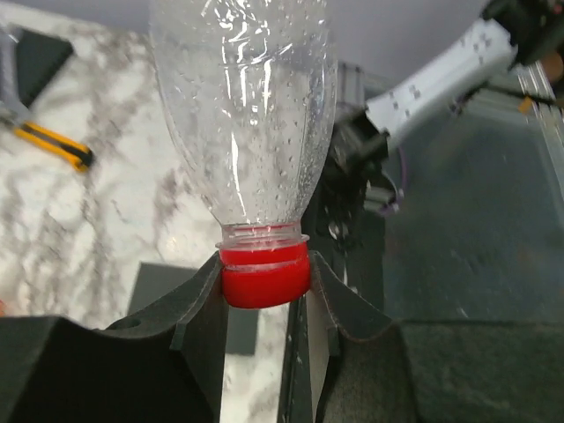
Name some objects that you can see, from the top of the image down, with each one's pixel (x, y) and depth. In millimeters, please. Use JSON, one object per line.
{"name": "yellow utility knife", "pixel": [80, 156], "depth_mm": 503}
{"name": "dark gray square", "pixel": [153, 281], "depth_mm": 433}

